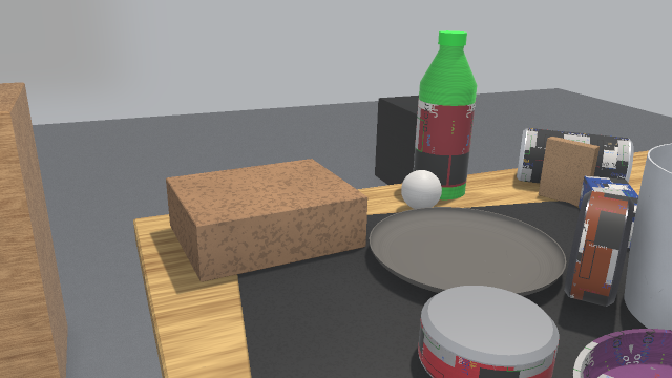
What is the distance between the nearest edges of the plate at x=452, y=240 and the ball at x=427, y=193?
approx. 0.5 inches
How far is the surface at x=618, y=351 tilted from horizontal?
approx. 74°
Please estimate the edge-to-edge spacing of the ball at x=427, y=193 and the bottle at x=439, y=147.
approx. 0.7 inches
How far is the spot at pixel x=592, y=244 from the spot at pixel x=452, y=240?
approx. 5.9 inches
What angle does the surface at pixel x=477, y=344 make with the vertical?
approx. 89°
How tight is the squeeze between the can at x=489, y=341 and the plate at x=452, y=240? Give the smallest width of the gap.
approx. 0.7 inches
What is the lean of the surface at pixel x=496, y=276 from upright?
approx. 90°
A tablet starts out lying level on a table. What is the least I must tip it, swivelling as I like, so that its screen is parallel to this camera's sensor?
approx. 69°
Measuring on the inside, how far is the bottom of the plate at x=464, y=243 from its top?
approx. 0.5 inches
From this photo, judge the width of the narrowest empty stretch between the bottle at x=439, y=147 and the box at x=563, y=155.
approx. 3.3 inches
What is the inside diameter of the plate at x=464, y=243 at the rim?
approx. 6.6 inches
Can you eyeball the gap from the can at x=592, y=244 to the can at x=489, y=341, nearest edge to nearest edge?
approx. 2.0 inches
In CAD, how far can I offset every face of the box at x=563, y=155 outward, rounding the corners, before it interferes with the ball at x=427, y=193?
approx. 5.3 inches
